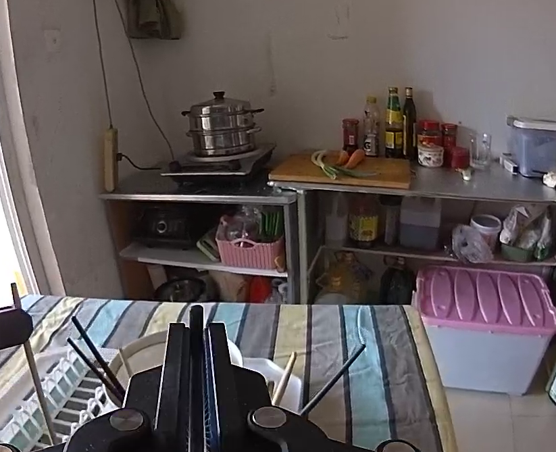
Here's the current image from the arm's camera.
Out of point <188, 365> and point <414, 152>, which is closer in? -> Of point <188, 365> and point <414, 152>, the camera is closer to point <188, 365>.
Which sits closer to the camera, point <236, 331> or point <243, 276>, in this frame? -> Checking point <236, 331> against point <243, 276>, the one with less depth is point <236, 331>.
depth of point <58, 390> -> From where the picture was taken, point <58, 390> is about 462 millimeters away.
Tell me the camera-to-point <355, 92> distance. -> From the lens, point <355, 92> is about 1531 millimeters away.
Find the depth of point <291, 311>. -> In camera coordinates, point <291, 311> has a depth of 654 millimeters.
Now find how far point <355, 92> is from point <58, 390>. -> The actual distance between point <58, 390> and point <355, 92> is close to 1422 millimeters.
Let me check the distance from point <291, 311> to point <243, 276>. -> In the real scene, point <291, 311> and point <243, 276> are separated by 1066 millimeters, point to point.
